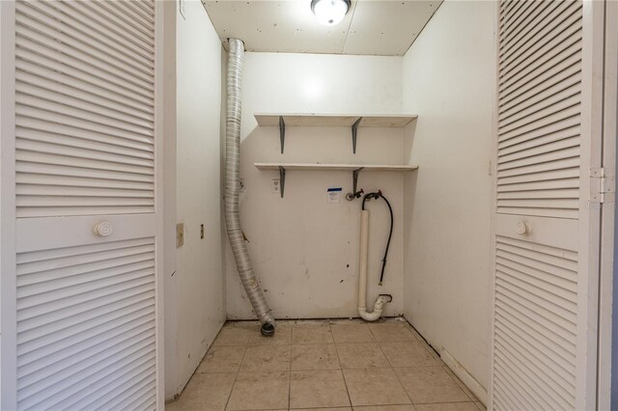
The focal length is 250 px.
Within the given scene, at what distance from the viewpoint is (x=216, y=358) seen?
1741 mm

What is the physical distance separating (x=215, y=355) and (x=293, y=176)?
5.07 feet

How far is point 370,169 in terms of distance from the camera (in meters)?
2.17

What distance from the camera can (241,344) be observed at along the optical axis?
1.91 metres

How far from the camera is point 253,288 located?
2.09 meters

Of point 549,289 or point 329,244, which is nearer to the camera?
point 549,289

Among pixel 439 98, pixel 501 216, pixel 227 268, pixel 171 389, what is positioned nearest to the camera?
pixel 501 216

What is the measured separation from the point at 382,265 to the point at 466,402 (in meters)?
1.12

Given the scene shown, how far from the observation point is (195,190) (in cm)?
165

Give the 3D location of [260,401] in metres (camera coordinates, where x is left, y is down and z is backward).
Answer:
(0.27, 1.08, -1.37)

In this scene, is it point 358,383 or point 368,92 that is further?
point 368,92

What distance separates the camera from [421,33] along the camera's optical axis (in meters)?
2.04

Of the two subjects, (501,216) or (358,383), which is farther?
(358,383)

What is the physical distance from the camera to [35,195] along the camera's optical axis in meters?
0.66

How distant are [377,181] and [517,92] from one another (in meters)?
1.43

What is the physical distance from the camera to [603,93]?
0.68m

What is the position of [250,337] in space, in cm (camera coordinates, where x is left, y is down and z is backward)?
(48, 107, -202)

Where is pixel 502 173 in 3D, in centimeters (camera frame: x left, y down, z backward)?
(-80, -13, -102)

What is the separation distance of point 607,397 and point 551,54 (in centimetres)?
103

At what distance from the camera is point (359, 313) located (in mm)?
2283

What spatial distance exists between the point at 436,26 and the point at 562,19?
1.28 metres

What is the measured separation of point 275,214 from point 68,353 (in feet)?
5.51

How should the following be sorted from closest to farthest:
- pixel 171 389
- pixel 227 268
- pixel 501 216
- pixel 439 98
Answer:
pixel 501 216 < pixel 171 389 < pixel 439 98 < pixel 227 268
